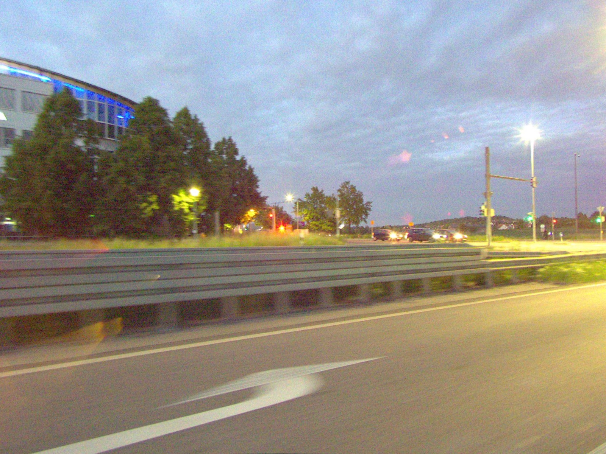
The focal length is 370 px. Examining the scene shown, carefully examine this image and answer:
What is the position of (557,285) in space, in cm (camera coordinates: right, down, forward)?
(696, 156, 1063)

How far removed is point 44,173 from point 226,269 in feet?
86.0

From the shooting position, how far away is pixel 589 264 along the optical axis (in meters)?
12.2

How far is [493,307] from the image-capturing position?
24.3 feet

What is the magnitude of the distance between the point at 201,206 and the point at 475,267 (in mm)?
23925

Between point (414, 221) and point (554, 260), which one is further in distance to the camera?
point (414, 221)

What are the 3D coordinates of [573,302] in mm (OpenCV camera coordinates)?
(5618, 1525, 8083)

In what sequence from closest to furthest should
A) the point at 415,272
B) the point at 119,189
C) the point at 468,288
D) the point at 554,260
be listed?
the point at 415,272 < the point at 468,288 < the point at 554,260 < the point at 119,189

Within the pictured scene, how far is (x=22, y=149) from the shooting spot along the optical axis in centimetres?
2519

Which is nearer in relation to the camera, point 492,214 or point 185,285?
point 185,285

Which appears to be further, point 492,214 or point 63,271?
point 492,214

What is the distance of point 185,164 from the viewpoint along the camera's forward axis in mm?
34949

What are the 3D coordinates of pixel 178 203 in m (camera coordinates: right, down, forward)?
(-9.11, -1.68, 26.92)

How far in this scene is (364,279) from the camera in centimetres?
732

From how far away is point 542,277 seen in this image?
450 inches

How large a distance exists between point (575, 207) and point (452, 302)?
210 feet

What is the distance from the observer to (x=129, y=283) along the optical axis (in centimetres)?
481

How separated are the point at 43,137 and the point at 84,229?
7605mm

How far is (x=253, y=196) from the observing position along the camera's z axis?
48782 mm

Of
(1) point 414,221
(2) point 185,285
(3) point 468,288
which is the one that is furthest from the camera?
(1) point 414,221

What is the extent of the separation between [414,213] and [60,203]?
55.3 metres

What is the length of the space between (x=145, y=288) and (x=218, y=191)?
28.0 m

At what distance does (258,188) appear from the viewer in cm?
5037
